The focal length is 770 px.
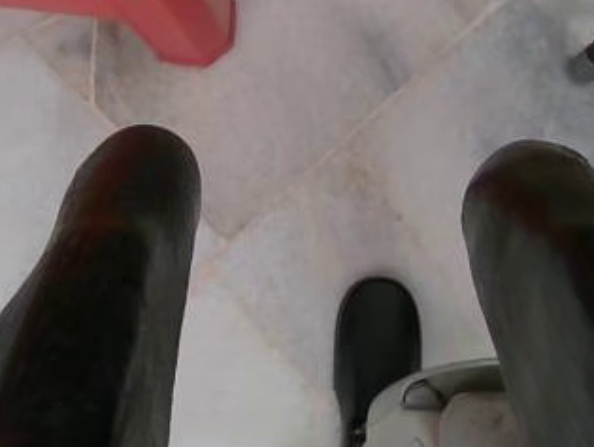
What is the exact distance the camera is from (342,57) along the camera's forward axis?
2.167 ft

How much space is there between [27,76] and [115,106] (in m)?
0.086

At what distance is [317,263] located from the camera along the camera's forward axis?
661 millimetres

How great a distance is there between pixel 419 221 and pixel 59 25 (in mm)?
364

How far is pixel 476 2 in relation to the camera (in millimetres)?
658

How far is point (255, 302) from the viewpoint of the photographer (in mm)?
662

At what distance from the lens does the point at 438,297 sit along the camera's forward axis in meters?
0.660

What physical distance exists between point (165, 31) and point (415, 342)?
1.044 feet

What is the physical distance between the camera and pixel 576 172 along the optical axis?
0.092m

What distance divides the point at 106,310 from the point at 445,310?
2.014 ft

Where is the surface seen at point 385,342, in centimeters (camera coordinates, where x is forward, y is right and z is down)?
(61.9, 7.0, 9.3)

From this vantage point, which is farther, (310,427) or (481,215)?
(310,427)

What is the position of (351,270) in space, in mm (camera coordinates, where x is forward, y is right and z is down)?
(661, 46, 39)

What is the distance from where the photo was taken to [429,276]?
660 mm

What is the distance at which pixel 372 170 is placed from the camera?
0.661m

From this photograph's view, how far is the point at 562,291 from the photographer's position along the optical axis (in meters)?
0.077

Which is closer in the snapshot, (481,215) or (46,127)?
(481,215)

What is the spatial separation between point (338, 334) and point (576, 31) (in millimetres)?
335

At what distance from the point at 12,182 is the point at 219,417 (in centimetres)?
27.4

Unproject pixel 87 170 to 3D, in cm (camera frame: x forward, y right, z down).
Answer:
(9.3, -2.6, -0.7)

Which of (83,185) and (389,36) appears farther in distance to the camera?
(389,36)
